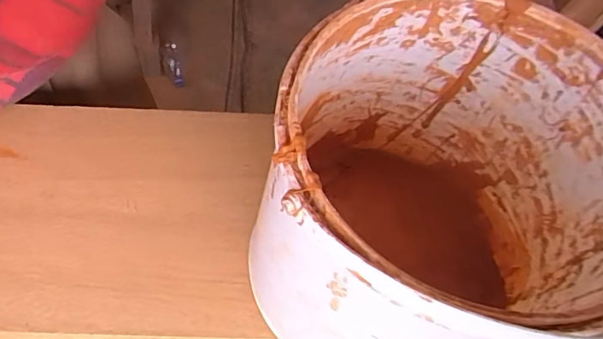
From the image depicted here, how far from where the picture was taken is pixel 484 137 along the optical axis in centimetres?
35.9

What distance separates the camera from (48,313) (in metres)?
0.330

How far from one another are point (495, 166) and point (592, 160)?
0.069 metres

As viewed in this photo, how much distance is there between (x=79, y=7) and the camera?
326 mm

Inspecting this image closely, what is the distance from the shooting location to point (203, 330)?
347 millimetres

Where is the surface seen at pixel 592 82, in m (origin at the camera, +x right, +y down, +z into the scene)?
(0.146, -0.044, 0.288)

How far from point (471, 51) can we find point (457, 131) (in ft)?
0.227

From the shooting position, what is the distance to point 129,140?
0.415 m

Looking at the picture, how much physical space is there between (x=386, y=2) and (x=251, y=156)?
0.182 meters

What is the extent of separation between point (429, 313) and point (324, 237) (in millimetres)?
47

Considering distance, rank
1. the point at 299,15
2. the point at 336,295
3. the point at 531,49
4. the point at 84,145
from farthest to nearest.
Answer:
the point at 299,15, the point at 84,145, the point at 531,49, the point at 336,295

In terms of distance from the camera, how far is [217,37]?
1.651m

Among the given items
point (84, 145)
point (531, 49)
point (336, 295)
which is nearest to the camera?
point (336, 295)

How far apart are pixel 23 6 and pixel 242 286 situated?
24.5 cm

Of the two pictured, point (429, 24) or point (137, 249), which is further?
point (137, 249)

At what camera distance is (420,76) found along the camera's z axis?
340mm

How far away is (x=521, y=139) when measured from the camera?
33.8 cm

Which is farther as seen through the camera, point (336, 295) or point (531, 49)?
point (531, 49)

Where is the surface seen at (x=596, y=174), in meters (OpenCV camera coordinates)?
(0.154, 0.004, 0.297)

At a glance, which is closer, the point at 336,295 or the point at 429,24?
the point at 336,295

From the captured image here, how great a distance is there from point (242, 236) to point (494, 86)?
199 mm

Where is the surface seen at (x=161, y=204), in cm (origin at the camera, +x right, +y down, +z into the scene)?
(-11.5, 2.9, 39.1)

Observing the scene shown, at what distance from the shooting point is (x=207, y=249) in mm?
376
